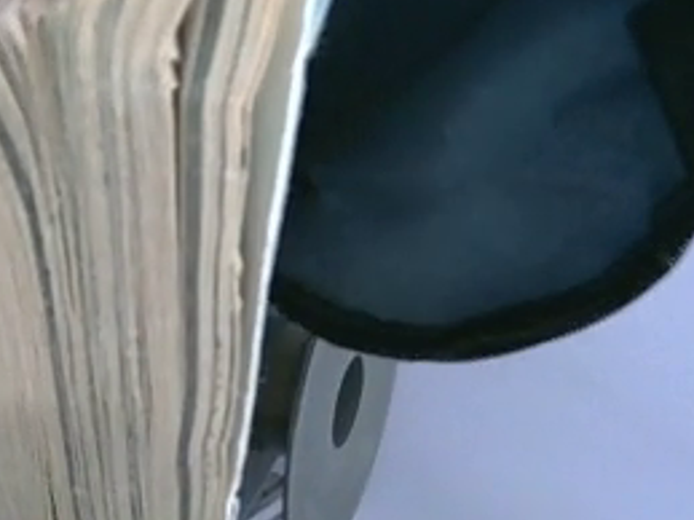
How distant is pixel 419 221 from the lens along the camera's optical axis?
0.983 ft

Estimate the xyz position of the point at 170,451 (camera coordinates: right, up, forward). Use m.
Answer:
(-0.013, -0.014, 0.081)

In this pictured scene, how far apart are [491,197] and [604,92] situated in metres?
0.035

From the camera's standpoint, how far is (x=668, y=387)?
2.431 ft

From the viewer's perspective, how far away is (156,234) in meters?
0.074

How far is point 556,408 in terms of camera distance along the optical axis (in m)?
0.760

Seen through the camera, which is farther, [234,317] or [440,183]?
[440,183]

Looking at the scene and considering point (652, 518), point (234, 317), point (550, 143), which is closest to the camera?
point (234, 317)

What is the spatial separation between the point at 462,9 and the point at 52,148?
21.5cm

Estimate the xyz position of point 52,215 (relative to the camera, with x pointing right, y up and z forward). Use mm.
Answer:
(-19, 3, 72)

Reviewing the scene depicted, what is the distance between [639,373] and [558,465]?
0.077 metres

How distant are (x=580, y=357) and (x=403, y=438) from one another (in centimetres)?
12.6

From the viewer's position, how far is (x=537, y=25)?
0.274 meters

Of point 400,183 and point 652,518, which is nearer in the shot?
point 400,183

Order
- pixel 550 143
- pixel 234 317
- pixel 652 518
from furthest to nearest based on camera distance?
pixel 652 518
pixel 550 143
pixel 234 317

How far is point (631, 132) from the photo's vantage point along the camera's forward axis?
282 millimetres

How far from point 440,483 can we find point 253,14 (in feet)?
2.409

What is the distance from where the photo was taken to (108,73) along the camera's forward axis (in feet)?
0.227

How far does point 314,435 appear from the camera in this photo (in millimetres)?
614

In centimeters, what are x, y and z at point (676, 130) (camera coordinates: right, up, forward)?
(6.8, 2.7, 26.4)

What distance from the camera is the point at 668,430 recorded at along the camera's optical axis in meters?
0.742

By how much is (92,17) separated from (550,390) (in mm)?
713
